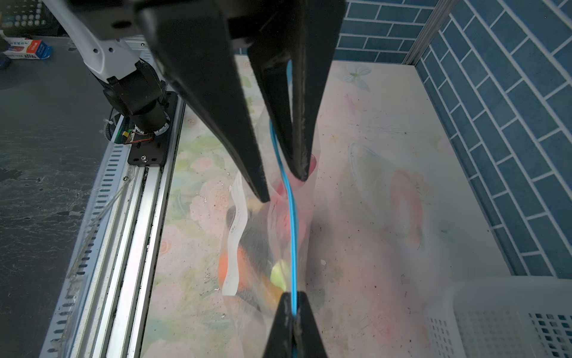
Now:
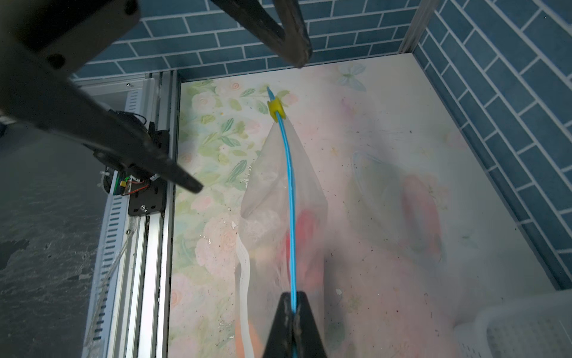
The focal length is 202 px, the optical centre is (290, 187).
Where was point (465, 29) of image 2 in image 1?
[463, 49]
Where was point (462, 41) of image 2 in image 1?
[460, 59]
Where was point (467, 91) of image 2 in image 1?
[459, 105]
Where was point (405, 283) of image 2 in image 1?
[385, 263]
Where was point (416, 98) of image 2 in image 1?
[413, 105]
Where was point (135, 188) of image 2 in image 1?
[137, 139]
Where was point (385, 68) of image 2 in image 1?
[389, 74]
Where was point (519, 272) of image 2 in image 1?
[487, 268]
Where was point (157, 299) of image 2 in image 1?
[146, 246]
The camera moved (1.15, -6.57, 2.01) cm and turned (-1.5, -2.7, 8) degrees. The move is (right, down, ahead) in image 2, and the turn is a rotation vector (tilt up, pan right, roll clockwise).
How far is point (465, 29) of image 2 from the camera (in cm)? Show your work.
Same point in image 1: (463, 49)
Lens distortion: small, but non-square pixels can throw off triangulation
Estimated depth ≈ 49.4 cm
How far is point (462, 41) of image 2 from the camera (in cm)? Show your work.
Same point in image 1: (460, 59)
Lens distortion: small, but non-square pixels can throw off triangulation
Estimated depth ≈ 50.5 cm
